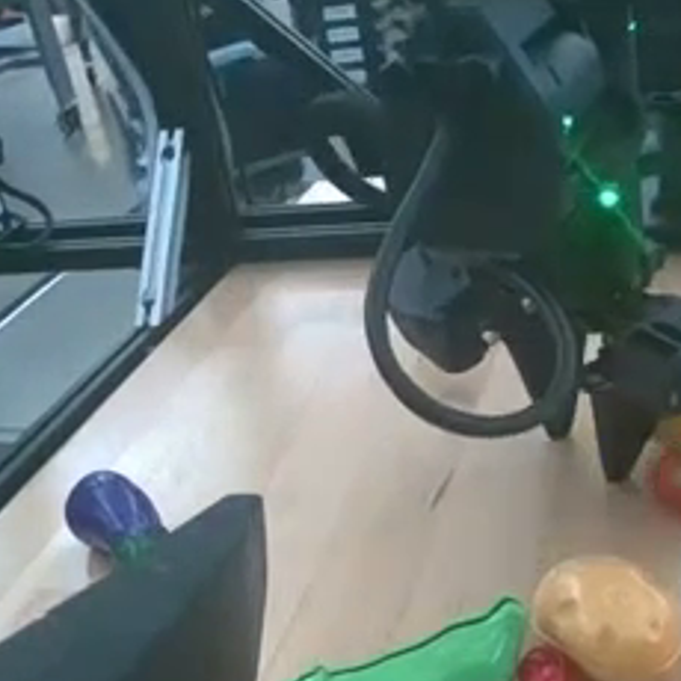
Measured end to end, the tan potato @ x=608, y=620 is approximately 5.5 centimetres.
For the tan potato @ x=608, y=620, the width is 3.9 centimetres.
From where the picture was taken, the pea pod @ x=395, y=679 is about 31.9 centimetres away.
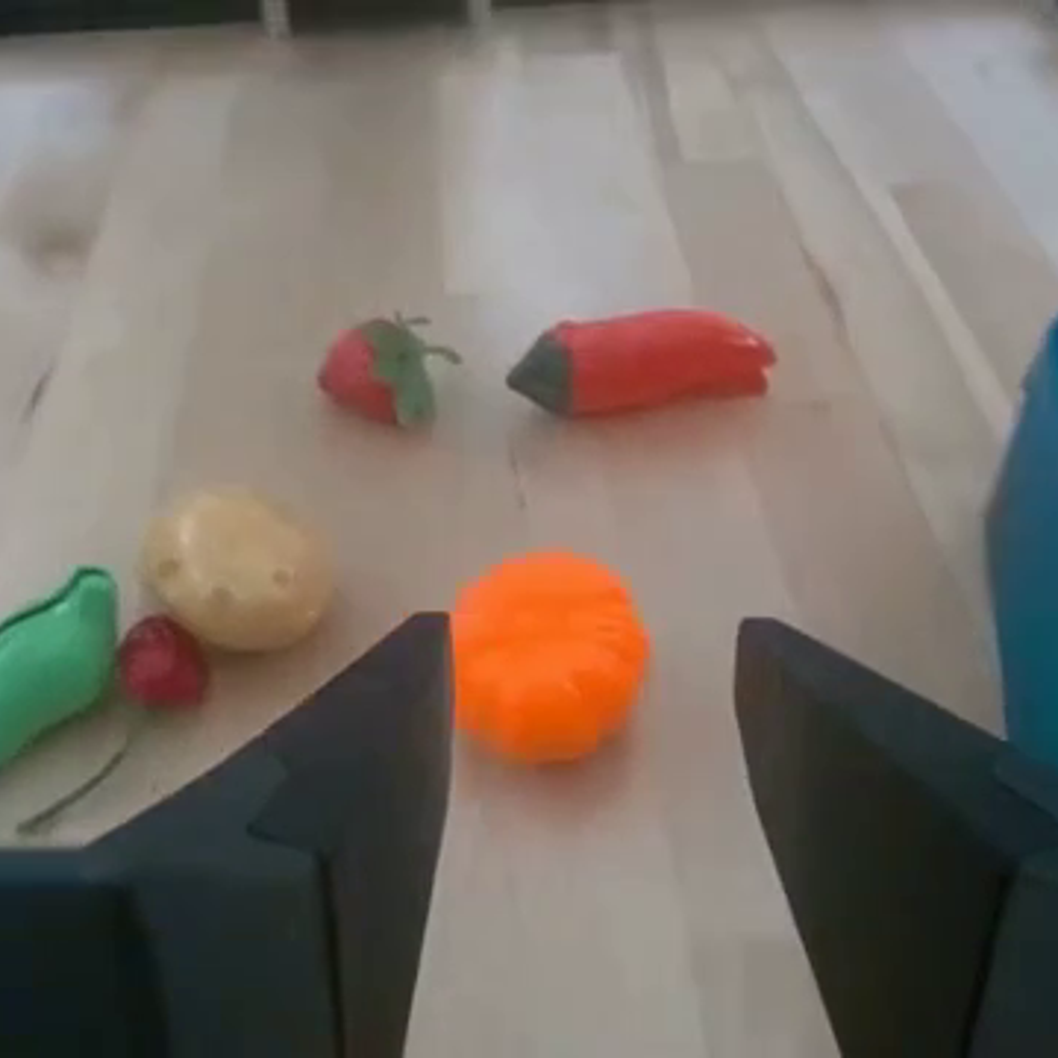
For the potato @ x=236, y=568, the width is 5.2 centimetres.
From where the picture was taken, the potato @ x=236, y=568 is about 24.3 centimetres away.
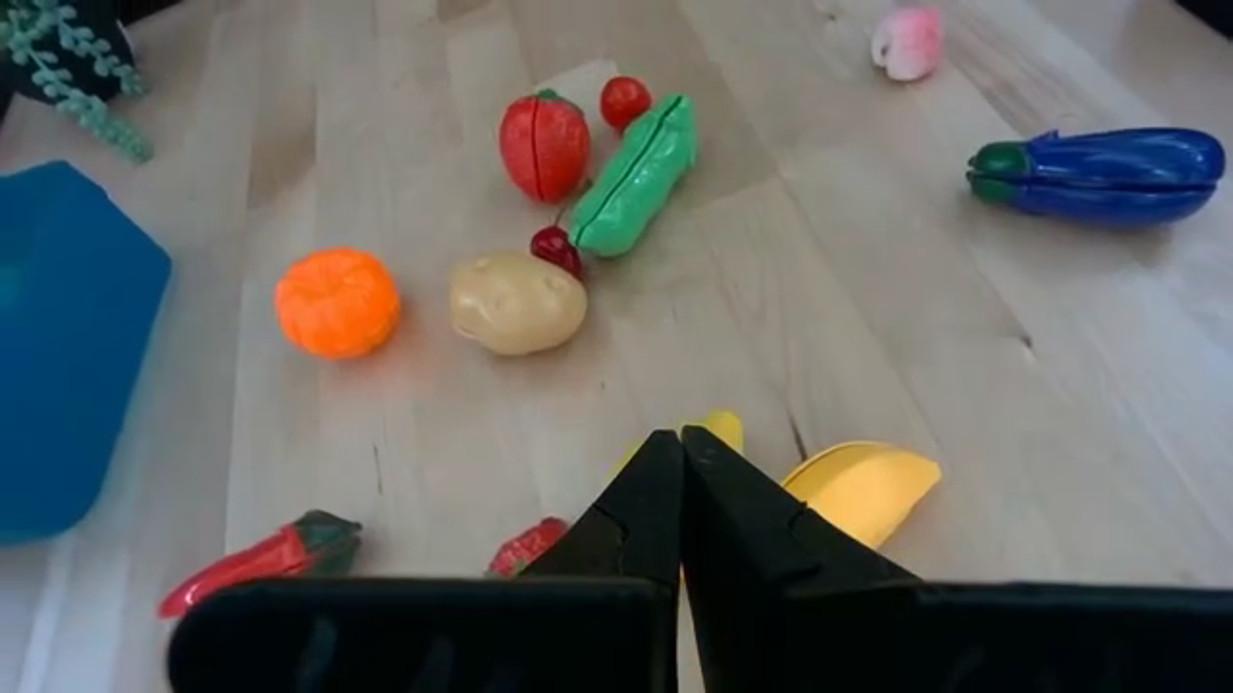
For the red tomato @ x=544, y=147, the width is 4.2 centimetres.
From where the picture was taken, the red tomato @ x=544, y=147 is about 28.2 centimetres away.
